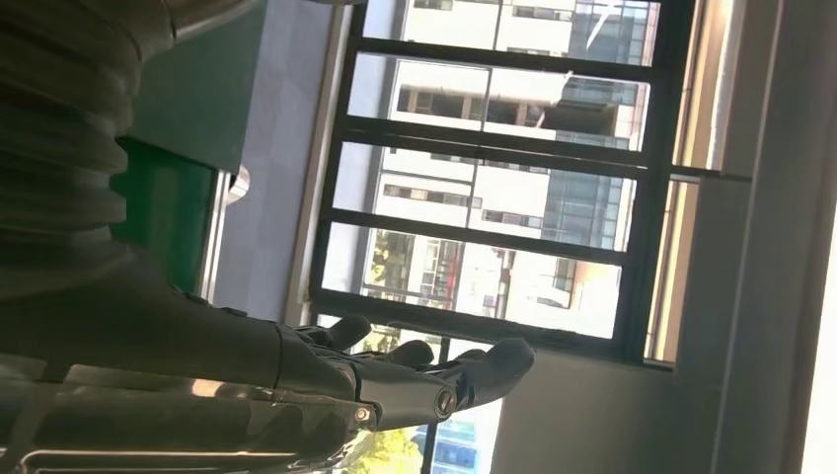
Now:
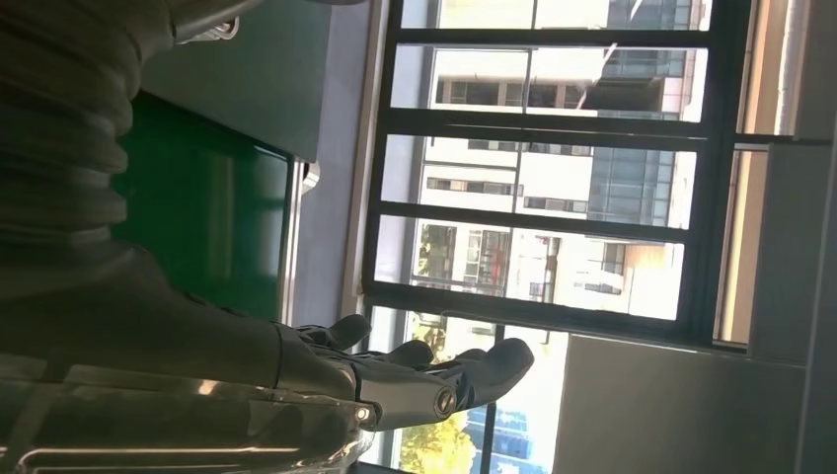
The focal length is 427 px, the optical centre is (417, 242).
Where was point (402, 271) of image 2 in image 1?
[353, 279]
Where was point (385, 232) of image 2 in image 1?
[338, 238]
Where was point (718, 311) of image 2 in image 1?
[650, 331]
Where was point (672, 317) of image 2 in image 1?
[609, 336]
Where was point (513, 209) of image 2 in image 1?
[467, 224]
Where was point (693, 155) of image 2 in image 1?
[634, 182]
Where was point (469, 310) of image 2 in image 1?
[417, 322]
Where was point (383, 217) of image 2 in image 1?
[334, 225]
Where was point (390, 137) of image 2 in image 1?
[346, 144]
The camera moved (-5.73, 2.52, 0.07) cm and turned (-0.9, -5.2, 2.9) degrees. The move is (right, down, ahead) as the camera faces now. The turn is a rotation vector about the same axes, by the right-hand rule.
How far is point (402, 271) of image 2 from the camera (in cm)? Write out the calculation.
In image 1: (353, 279)
Lens distortion: small
With the camera's turn undone = (353, 279) rotated by (0.9, 5.2, -2.9) degrees = (394, 274)
Shift in x = 394 - 402 = -8 px, too small to triangulate
Estimated depth: about 265.2 cm
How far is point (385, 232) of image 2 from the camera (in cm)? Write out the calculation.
In image 1: (338, 238)
Lens distortion: small
With the camera's turn undone = (338, 238) rotated by (0.9, 5.2, -2.9) degrees = (377, 234)
Shift in x = 377 - 385 = -8 px, too small to triangulate
Estimated depth: about 269.6 cm
